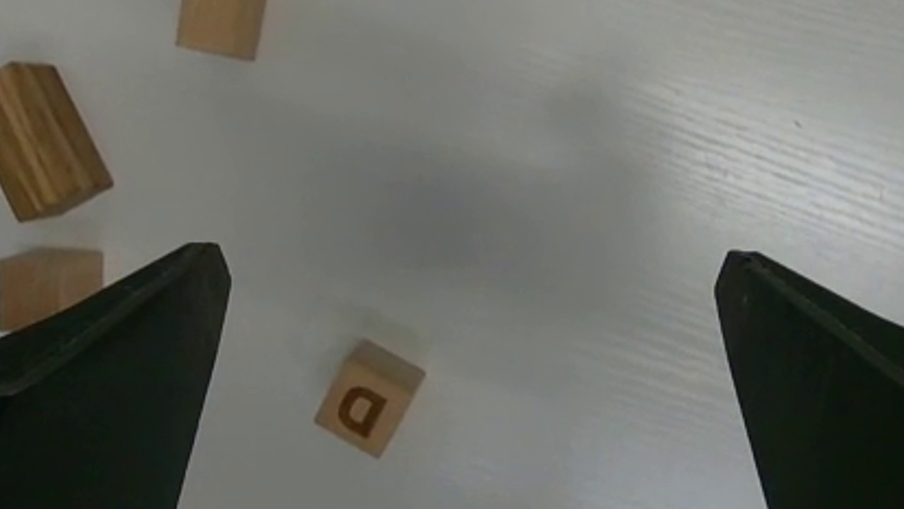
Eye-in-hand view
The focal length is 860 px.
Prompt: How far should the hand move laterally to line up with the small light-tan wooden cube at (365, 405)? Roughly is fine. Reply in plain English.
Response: Should be 4 cm to the left.

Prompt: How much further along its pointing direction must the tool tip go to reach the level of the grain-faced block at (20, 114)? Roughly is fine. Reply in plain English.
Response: That'd be 16 cm.

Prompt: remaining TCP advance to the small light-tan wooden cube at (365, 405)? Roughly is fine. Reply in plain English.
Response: About 6 cm.

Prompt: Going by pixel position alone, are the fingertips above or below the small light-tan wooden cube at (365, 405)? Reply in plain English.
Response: The fingertips appear above the small light-tan wooden cube at (365, 405) in the photo.

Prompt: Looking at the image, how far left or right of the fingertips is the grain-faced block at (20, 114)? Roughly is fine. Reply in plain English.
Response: Best guess: 18 cm to the left.

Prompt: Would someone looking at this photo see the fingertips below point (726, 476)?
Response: No.

